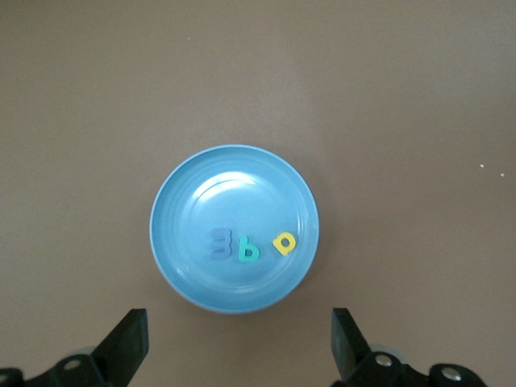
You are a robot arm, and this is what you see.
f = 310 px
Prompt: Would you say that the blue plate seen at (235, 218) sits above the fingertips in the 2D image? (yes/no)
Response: Yes

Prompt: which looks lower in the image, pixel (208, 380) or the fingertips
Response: Pixel (208, 380)

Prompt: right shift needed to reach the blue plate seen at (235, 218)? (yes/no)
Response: No

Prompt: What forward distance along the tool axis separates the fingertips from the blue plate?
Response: Roughly 8.8 inches

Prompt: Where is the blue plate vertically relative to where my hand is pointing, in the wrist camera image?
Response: 0.7 inches up

